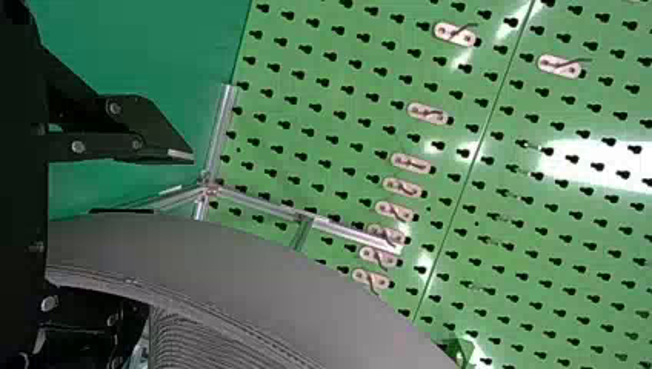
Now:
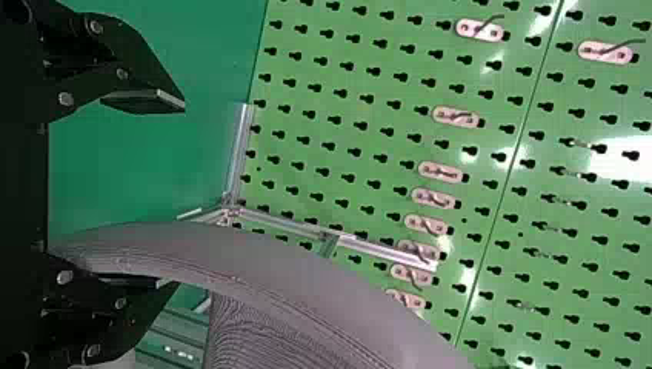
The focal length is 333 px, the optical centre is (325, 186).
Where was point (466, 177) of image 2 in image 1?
[433, 170]
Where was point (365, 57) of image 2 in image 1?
[348, 49]
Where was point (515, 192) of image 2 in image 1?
[475, 186]
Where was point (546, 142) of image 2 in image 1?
[504, 142]
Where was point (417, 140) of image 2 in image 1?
[391, 132]
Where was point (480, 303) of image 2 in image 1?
[437, 284]
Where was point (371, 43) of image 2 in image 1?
[355, 37]
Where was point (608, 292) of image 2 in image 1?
[543, 276]
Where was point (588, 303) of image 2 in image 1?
[527, 285]
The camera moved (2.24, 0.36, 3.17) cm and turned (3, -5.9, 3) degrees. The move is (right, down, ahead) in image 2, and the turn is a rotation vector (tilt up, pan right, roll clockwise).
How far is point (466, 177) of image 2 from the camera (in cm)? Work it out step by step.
Match in image 1: (433, 170)
Lens distortion: small
Corrected for the turn = (433, 170) rotated by (-3, 5.9, -3) degrees = (472, 180)
Shift in x = 472 − 466 = 6 px, too small to triangulate
Depth by eye ≈ 58.9 cm
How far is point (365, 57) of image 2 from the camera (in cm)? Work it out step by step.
Match in image 1: (348, 49)
Lens distortion: small
Corrected for the turn = (348, 49) rotated by (-3, 5.9, -3) degrees = (375, 66)
Shift in x = 375 − 365 = 10 px
Pixels from centre = 375 − 325 = 50 px
Depth = (focal length × move right − pixels from centre × move ahead) / shift = (333 × 2.24 − 50 × 3.17) / 10 = (745.92 − 158.5) / 10 = 587.42 / 10 = 58.7 cm
